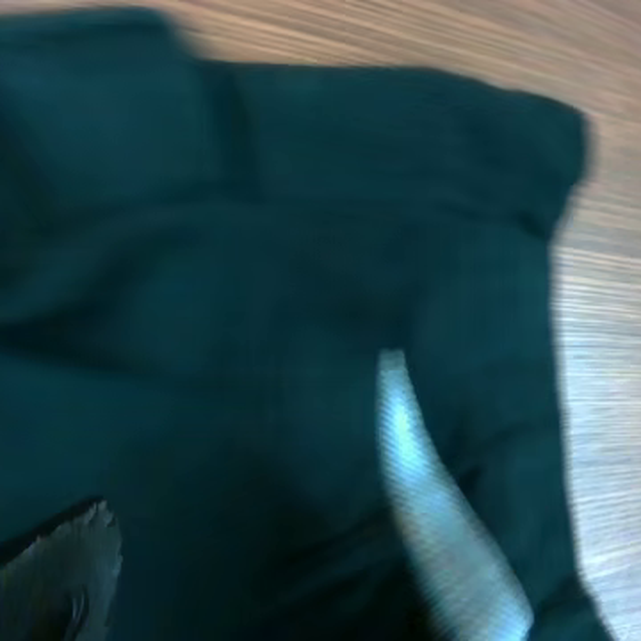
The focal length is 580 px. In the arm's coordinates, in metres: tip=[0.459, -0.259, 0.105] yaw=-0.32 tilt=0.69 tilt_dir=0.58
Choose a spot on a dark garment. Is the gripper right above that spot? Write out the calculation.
Dark garment: at (150, 230)
Spot straight below the gripper: (248, 439)
Offset right in the picture ≈ -0.033 m
Offset up in the picture ≈ 0.068 m
Picture right, in the arm's axes = (cos(yaw), sin(yaw)) = (cos(-0.32), sin(-0.32)) = (0.949, -0.315)
Picture up, in the arm's axes = (-sin(yaw), cos(yaw)) = (0.315, 0.949)
Move = offset right · picture right + offset up · picture up = -0.033 · (0.949, -0.315) + 0.068 · (0.315, 0.949) = (-0.010, 0.075) m
Target = tip + move = (0.459, -0.259) + (-0.010, 0.075) = (0.449, -0.184) m
Distance to move = √((-0.010)² + 0.075²) = 0.076 m
Lined up (within 0.02 m)? 0.076 ≥ 0.02, so no
